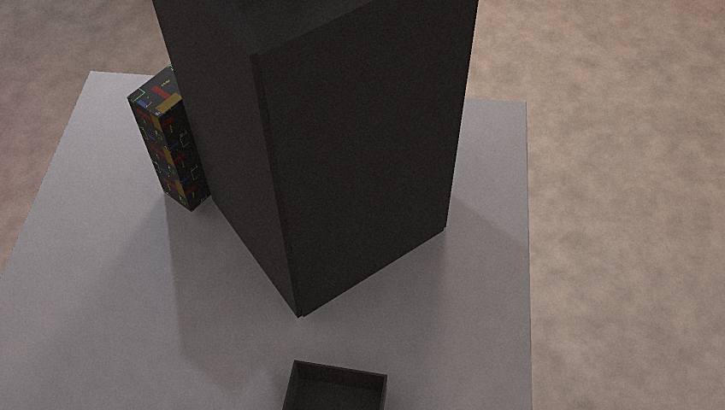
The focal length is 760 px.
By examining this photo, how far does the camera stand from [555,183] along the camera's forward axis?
6.709 feet

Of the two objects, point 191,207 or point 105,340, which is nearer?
point 105,340

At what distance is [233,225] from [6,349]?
14.07 inches

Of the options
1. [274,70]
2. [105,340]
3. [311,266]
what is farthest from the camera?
[105,340]

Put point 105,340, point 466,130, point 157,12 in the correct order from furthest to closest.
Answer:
point 466,130, point 105,340, point 157,12

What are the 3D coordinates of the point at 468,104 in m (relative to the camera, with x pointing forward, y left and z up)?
(1.302, -0.182, 0.173)

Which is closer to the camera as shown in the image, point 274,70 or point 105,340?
point 274,70

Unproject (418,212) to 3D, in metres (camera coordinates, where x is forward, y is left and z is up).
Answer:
(1.059, -0.078, -0.010)

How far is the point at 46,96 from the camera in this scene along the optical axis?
7.380 ft

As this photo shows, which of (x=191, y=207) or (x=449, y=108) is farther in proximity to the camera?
(x=191, y=207)

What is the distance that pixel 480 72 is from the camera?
2286 millimetres

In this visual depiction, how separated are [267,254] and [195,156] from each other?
0.645ft

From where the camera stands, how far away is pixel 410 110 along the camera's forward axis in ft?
2.834

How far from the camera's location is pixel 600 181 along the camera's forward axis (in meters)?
2.046

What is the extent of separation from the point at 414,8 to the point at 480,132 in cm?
55.0

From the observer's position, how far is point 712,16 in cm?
241.3

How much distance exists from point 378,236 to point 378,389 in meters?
0.206

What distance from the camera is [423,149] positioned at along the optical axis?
3.094 feet

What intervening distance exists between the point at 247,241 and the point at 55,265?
291mm

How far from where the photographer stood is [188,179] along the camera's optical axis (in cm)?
112.7

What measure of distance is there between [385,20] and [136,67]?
1761mm

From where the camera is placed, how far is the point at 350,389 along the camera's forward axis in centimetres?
100.9

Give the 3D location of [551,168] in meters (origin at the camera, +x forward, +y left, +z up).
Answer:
(2.073, -0.519, 0.100)
